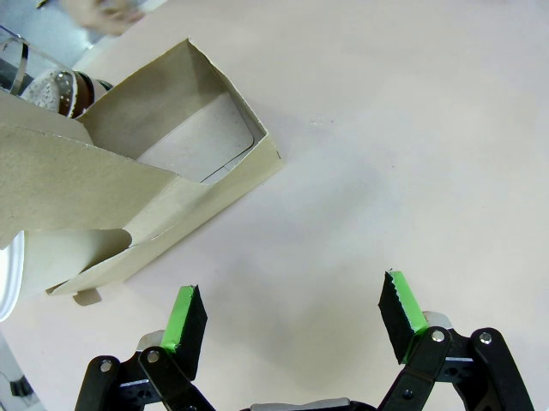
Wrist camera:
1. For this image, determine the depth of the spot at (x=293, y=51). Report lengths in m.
It's roughly 0.246 m from the lens.
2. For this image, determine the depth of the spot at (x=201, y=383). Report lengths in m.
It's roughly 0.240 m from the lens.
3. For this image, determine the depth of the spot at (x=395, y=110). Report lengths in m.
It's roughly 0.231 m from the lens.
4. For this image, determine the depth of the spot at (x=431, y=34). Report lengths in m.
It's roughly 0.230 m from the lens.
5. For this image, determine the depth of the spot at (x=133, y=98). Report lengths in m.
It's roughly 0.188 m from the lens.
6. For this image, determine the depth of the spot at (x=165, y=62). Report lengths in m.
It's roughly 0.173 m from the lens.
